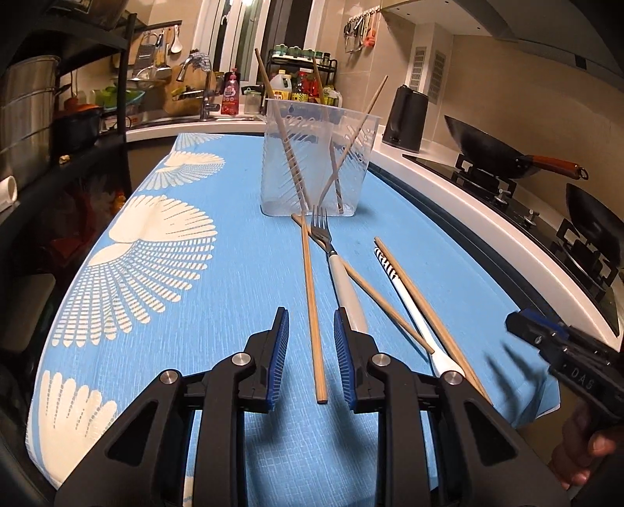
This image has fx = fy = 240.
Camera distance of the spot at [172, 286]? 7.3 inches
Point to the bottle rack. [300, 82]
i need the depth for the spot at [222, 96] 42.9 inches
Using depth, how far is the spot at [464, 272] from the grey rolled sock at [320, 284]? not in frame
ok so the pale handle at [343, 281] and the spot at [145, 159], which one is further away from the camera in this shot the spot at [145, 159]
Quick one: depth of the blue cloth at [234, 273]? 8.5 inches
